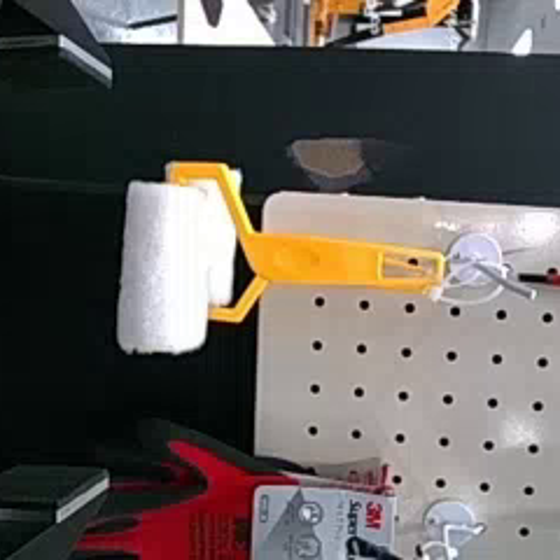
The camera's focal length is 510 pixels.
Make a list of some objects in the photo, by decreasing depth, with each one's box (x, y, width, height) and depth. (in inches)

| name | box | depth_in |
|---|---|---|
| white suction hook | [420, 499, 65, 61] | 13.0 |
| white suction hook | [429, 231, 108, 75] | 12.4 |

